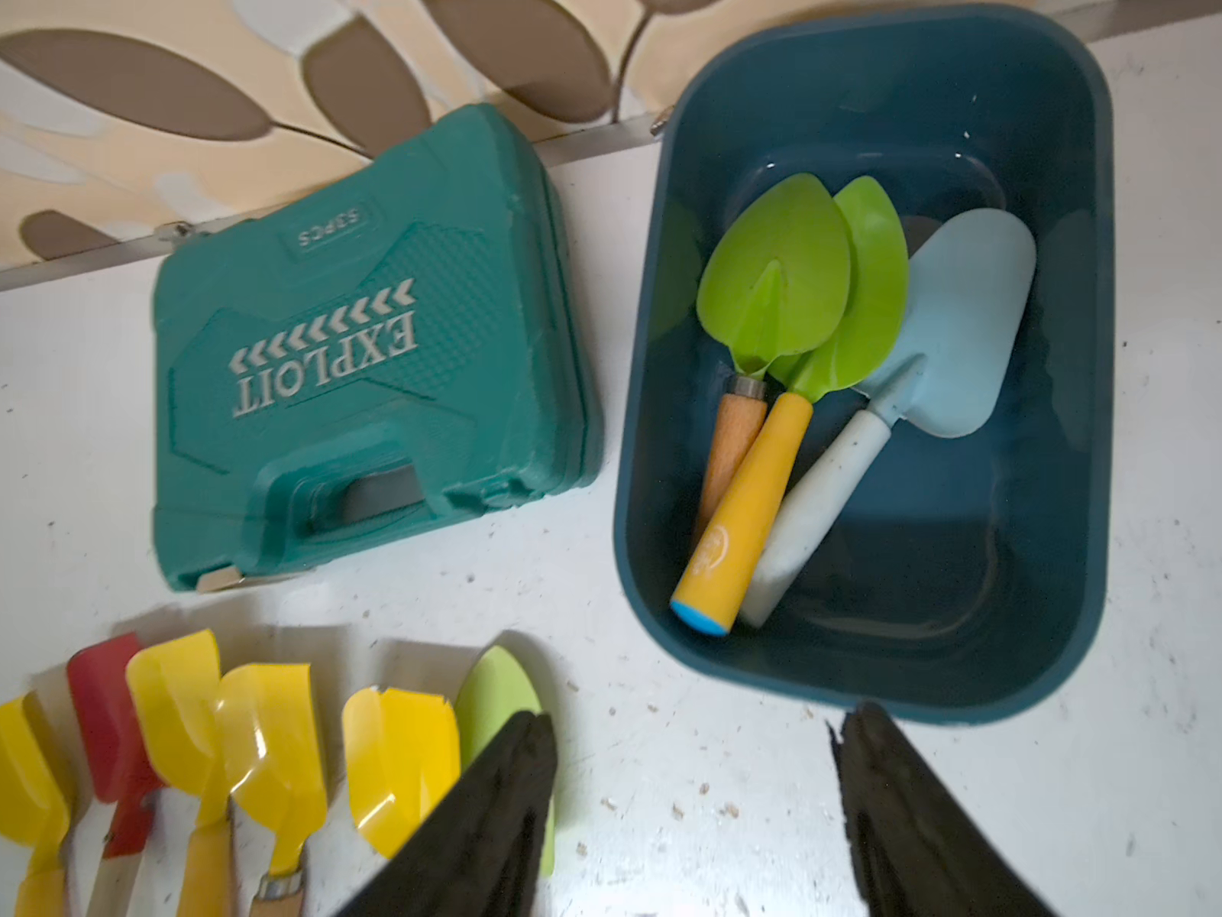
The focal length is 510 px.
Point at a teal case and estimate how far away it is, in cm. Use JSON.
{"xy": [367, 356], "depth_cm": 25.5}
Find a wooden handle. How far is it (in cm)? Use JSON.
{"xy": [772, 270], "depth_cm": 23.9}
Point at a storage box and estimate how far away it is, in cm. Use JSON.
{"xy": [1083, 396], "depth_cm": 17.5}
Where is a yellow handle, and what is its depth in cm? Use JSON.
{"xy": [746, 508], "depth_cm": 20.8}
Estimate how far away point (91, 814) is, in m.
0.327
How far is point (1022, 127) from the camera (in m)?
0.219
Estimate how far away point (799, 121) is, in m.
0.245
